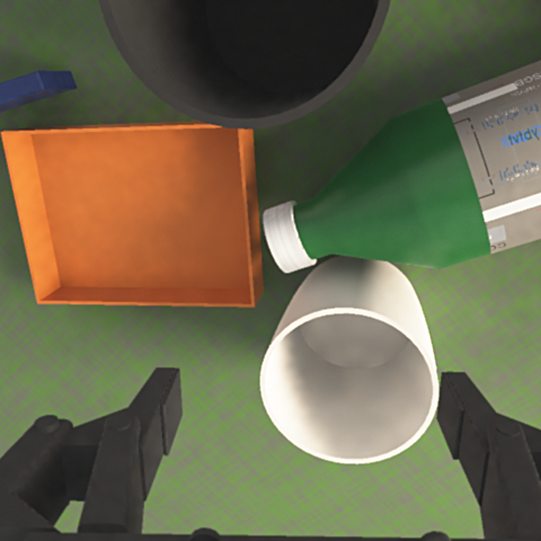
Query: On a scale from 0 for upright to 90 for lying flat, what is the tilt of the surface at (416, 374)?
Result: approx. 2°
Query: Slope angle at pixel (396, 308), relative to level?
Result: approx. 89°
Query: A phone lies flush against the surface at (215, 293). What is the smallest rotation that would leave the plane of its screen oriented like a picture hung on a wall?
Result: approx. 1°
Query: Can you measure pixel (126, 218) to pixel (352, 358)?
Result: approx. 14.1 cm
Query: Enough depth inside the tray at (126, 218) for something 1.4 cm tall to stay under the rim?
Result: yes
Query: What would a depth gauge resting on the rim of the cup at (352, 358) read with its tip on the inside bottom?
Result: approx. 7.1 cm
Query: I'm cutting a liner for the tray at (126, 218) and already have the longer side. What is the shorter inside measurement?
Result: approx. 8.6 cm
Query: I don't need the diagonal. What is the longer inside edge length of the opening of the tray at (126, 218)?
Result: approx. 11.5 cm
